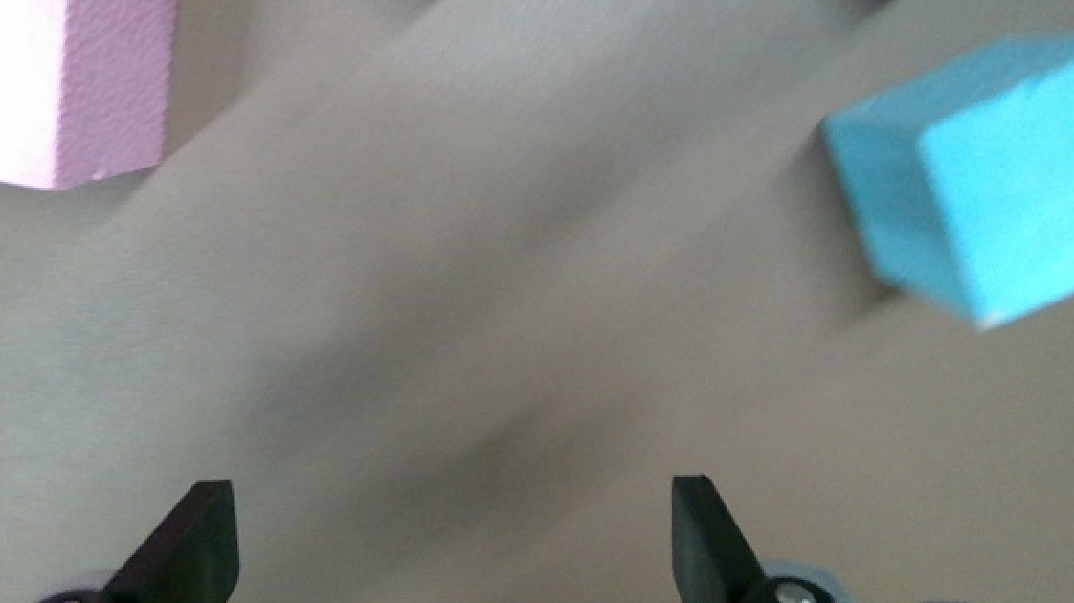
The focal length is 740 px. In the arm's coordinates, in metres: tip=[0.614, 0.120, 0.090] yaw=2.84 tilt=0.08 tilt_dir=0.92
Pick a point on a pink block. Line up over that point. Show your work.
Pink block: pixel (27, 48)
Where the gripper would land: (478, 339)
Offset right in the image ≈ -0.109 m
Offset up in the image ≈ 0.099 m
Image right, in the arm's axes = (cos(yaw), sin(yaw)) = (cos(2.84), sin(2.84)) = (-0.955, 0.297)
Image up, in the arm's axes = (-sin(yaw), cos(yaw)) = (-0.297, -0.955)
Move = offset right × image right + offset up × image up = -0.109 × (-0.955, 0.297) + 0.099 × (-0.297, -0.955) = (0.075, -0.127) m
Goal = tip + move = (0.614, 0.120) + (0.075, -0.127) = (0.689, -0.007) m
Length of the move = √(0.075² + (-0.127)²) = 0.147 m
Lined up before moving (within 0.02 m)? 0.147 ≥ 0.02, so no
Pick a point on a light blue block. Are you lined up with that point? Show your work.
Light blue block: pixel (975, 169)
Where the gripper would land: (478, 339)
Offset right in the image ≈ 0.132 m
Offset up in the image ≈ 0.065 m
Image right, in the arm's axes = (cos(yaw), sin(yaw)) = (cos(2.84), sin(2.84)) = (-0.955, 0.297)
Image up, in the arm's axes = (-sin(yaw), cos(yaw)) = (-0.297, -0.955)
Move = offset right × image right + offset up × image up = 0.132 × (-0.955, 0.297) + 0.065 × (-0.297, -0.955) = (-0.145, -0.023) m
Goal = tip + move = (0.614, 0.120) + (-0.145, -0.023) = (0.469, 0.097) m
Length of the move = √((-0.145)² + (-0.023)²) = 0.147 m
Lined up (within 0.02 m)? 0.147 ≥ 0.02, so no
